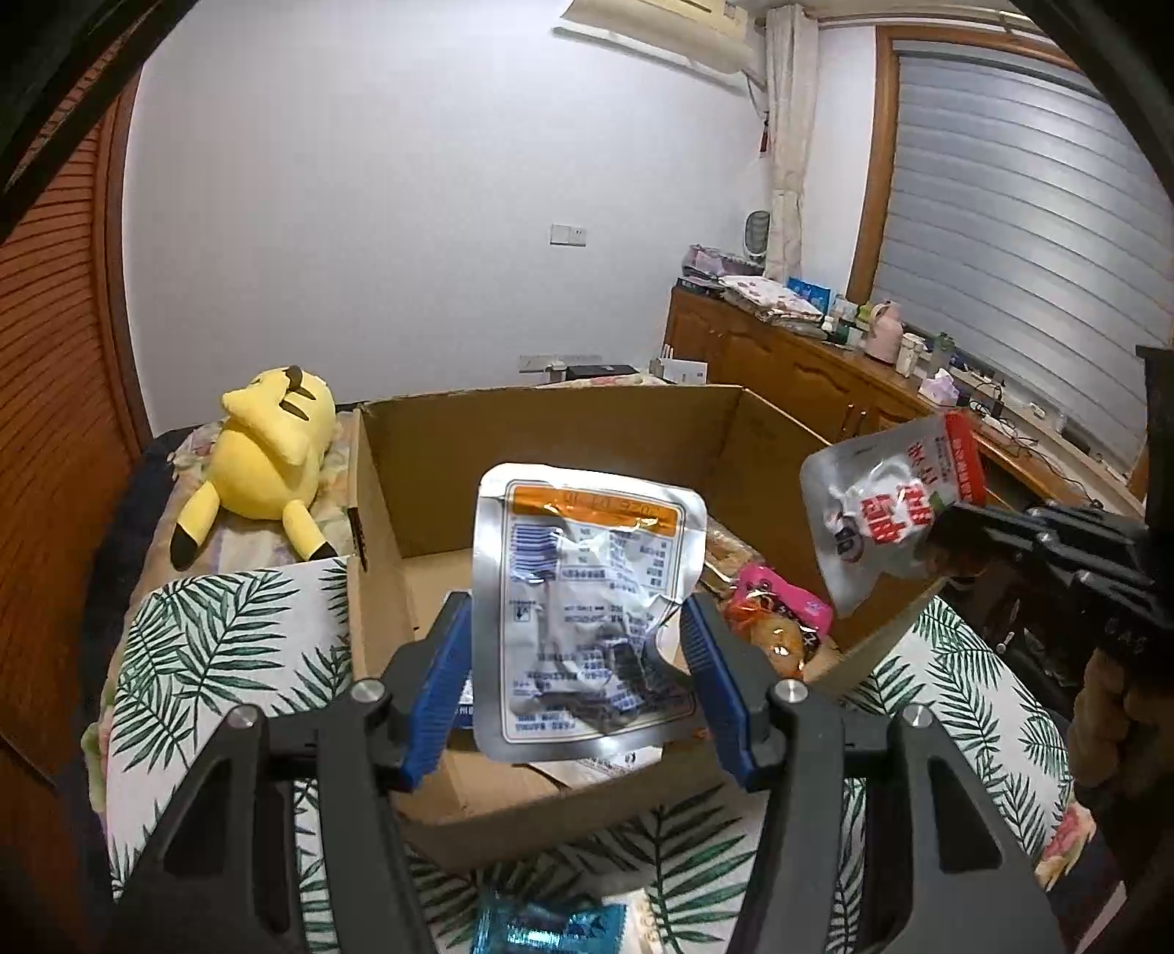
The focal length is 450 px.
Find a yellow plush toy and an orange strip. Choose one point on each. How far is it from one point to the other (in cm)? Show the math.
Yellow plush toy: pixel (279, 428), depth ≈ 63.5 cm
Orange strip: pixel (532, 498), depth ≈ 12.4 cm
Offset in the image plane ≈ 51.3 cm
Depth offset = 63.5 - 12.4 = 51.1 cm
Straight-line distance = √(offset in the image plane² + depth offset²) = √(51.3² + 51.1²) = 72.4 cm
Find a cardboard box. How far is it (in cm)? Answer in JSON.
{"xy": [422, 455], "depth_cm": 28.2}
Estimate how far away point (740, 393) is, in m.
0.367
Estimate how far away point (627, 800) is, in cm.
12.9
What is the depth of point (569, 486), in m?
0.127
